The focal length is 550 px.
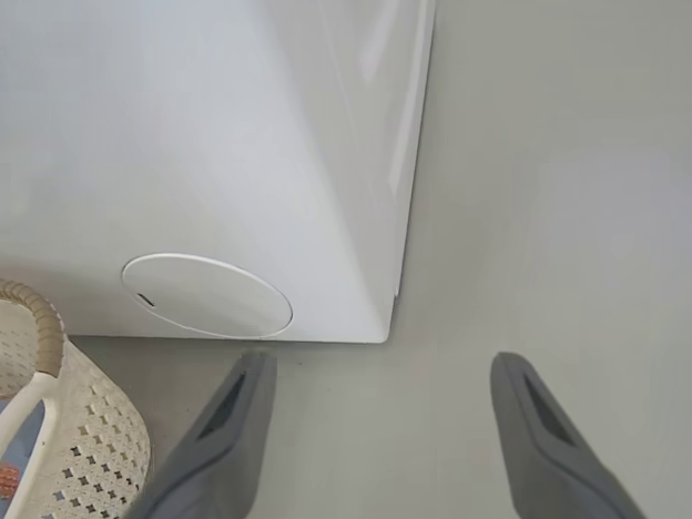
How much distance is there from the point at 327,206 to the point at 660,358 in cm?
24.5

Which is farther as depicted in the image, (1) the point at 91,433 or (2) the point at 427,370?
(2) the point at 427,370

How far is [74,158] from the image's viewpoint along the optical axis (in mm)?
250

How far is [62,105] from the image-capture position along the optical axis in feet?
0.732

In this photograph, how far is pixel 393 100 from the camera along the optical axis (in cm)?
36.3

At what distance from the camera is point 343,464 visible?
0.353m

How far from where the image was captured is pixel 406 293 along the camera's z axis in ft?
1.361

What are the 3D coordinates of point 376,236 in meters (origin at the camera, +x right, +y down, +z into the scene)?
(0.017, -0.013, 0.317)

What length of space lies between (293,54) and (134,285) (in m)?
0.209

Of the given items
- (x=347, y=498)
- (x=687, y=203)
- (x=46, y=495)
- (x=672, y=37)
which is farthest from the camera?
(x=672, y=37)

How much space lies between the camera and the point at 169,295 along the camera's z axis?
35.3 centimetres

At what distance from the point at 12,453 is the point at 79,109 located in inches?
7.88

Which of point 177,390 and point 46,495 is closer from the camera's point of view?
point 46,495

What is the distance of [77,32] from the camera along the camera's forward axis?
19.1 centimetres

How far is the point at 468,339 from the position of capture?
1.259 ft

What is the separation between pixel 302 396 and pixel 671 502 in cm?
23.4

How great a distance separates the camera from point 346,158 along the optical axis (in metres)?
0.254

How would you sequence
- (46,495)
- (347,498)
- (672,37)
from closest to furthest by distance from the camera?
(46,495)
(347,498)
(672,37)

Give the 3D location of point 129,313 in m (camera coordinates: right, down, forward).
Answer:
(-0.149, 0.037, 0.384)

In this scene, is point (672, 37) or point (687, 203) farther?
point (672, 37)

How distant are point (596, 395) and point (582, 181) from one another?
18.3 centimetres

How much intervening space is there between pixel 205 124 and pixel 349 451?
0.232 meters

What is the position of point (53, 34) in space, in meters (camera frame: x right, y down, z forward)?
(-0.101, -0.077, 0.193)
